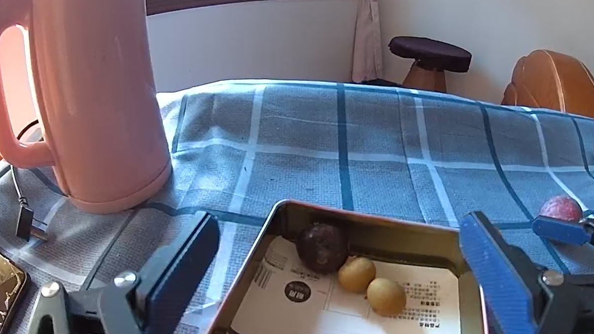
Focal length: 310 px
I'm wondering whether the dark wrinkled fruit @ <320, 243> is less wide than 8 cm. yes
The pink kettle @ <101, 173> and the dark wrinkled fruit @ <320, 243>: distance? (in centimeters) approximately 21.3 cm
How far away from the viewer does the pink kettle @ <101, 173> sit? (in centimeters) approximately 22.0 cm
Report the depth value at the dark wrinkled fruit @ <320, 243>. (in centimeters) approximately 21.1 cm
